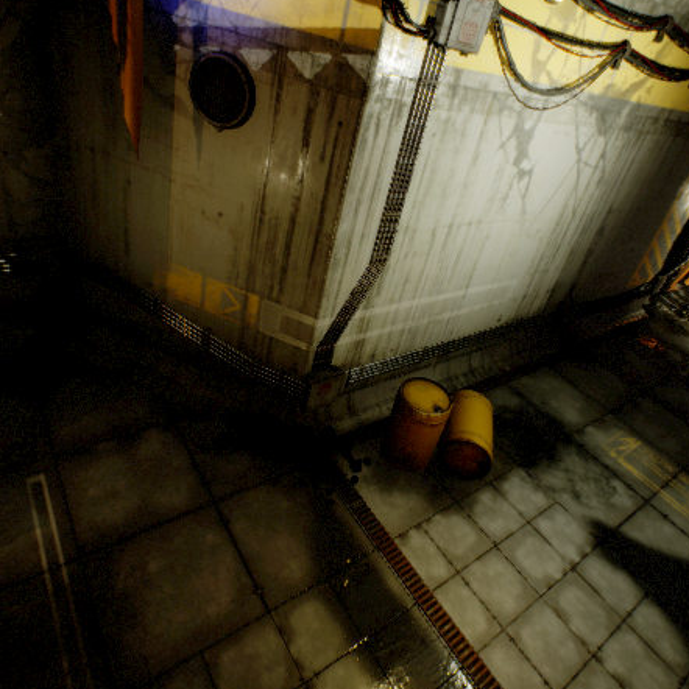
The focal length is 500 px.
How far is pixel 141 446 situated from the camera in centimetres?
707

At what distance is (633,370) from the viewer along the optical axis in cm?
1141

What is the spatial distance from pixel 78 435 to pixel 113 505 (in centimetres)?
126

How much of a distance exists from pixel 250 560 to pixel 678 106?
10.6 m

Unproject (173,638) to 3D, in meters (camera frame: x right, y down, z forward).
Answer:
(-1.68, 2.87, 5.39)

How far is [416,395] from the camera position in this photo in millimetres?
7261

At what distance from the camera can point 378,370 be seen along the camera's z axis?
26.9 ft

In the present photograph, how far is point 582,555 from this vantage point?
7.14 m

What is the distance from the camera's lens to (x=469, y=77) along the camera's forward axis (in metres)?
5.58

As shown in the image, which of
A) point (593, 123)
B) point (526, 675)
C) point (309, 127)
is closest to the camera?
point (309, 127)

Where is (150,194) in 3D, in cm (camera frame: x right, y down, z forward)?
(-258, -204, 657)

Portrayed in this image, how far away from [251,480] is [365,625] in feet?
7.39

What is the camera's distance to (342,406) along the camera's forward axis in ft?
26.8

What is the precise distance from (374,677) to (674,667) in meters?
3.64

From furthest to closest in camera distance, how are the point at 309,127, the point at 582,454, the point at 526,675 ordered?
the point at 582,454 → the point at 526,675 → the point at 309,127

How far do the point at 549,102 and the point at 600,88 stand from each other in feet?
4.04

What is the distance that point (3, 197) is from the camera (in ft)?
22.4

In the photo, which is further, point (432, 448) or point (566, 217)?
point (566, 217)

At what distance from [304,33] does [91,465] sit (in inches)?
228

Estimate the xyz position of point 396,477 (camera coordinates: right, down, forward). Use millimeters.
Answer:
(784, 1898, 7547)

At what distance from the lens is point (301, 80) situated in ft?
16.8

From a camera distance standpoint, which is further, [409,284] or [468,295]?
[468,295]

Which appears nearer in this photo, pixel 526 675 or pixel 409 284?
pixel 526 675
